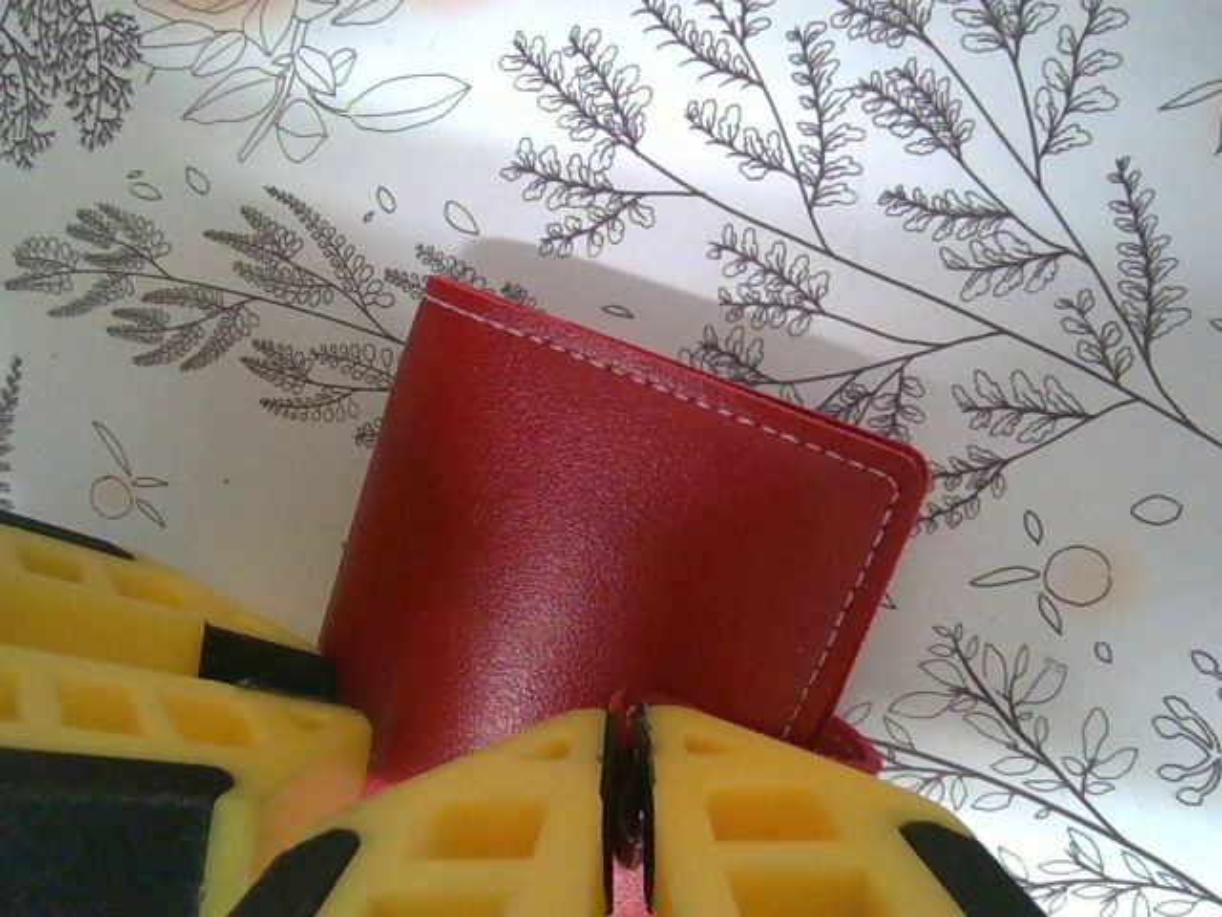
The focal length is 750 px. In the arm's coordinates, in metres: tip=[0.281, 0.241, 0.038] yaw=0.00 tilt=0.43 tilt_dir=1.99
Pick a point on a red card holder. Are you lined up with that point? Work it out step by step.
Red card holder: pixel (596, 520)
Going straight down, the gripper lands at: (653, 674)
Offset right in the picture ≈ -0.004 m
Offset up in the picture ≈ 0.028 m
Picture right, in the arm's axes = (cos(yaw), sin(yaw)) = (cos(0.00), sin(0.00)) = (1.000, 0.000)
Picture up, in the arm's axes = (-sin(yaw), cos(yaw)) = (0.000, 1.000)
Move = offset right × picture right + offset up × picture up = -0.004 × (1.000, 0.000) + 0.028 × (0.000, 1.000) = (-0.004, 0.028) m
Target = tip + move = (0.281, 0.241) + (-0.004, 0.028) = (0.277, 0.269) m
Distance to move = √((-0.004)² + 0.028²) = 0.028 m
Lined up (within 0.02 m)? 0.028 ≥ 0.02, so no
